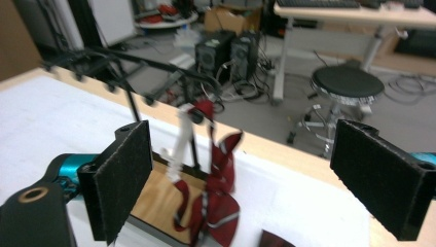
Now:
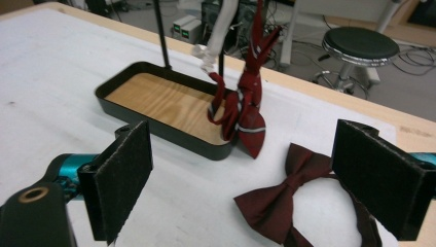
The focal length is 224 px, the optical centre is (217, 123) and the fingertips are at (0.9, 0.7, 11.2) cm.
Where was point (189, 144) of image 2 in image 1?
[162, 238]
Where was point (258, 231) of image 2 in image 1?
out of view
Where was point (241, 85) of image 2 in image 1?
[206, 188]
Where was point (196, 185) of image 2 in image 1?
out of view
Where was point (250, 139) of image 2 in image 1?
[221, 232]
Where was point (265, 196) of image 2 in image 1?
out of view
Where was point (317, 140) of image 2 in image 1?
[289, 223]
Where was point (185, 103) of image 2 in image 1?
[163, 185]
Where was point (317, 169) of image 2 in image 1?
out of view
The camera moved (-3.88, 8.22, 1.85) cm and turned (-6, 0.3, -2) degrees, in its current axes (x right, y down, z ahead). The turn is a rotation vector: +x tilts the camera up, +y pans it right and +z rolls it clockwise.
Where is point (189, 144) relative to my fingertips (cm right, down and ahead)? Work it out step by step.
Same point in image 1: (162, 238)
Lens distortion: small
Without the rotation = (162, 238) rotated by (6, -0.3, 2) degrees = (160, 208)
Parallax in y = 208 − 144 = 64 px
Pixels from centre = 208 − 123 = 85 px
Depth = (focal length × move down − pixels from centre × move ahead) ÷ parallax = (224 × 8.22 − 85 × 1.85) ÷ 64 = (1841.28 − 157.25) ÷ 64 = 1684.03 ÷ 64 = 26.3 cm
Right of the camera = (x − centre x) × depth ÷ focal length = (189 − 217) × 26.3 ÷ 224 = -3.3 cm
Down from the camera = (y − centre y) × depth ÷ focal length = (144 − 123) × 26.3 ÷ 224 = 2.5 cm
Offset = (right, down, depth) − fingertips = (-3.3, 2.5, 26.3) − (0.9, 0.7, 11.2) = (-4.2, 1.8, 15.1) cm
If I closed now, would that point be between the fingertips? no
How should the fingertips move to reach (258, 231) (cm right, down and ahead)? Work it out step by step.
Same point in image 1: out of view, so can't triangulate
Depth by eye ≈ 19.8 cm
Right of the camera = (x − centre x) × depth ÷ focal length = (258 − 217) × 19.8 ÷ 224 = 3.6 cm
Down from the camera = (y − centre y) × depth ÷ focal length = (231 − 123) × 19.8 ÷ 224 = 9.5 cm
Offset = (right, down, depth) − fingertips = (3.6, 9.5, 19.8) − (0.9, 0.7, 11.2) = (2.7, 8.8, 8.6) cm
If I closed now, would that point be between the fingertips? no
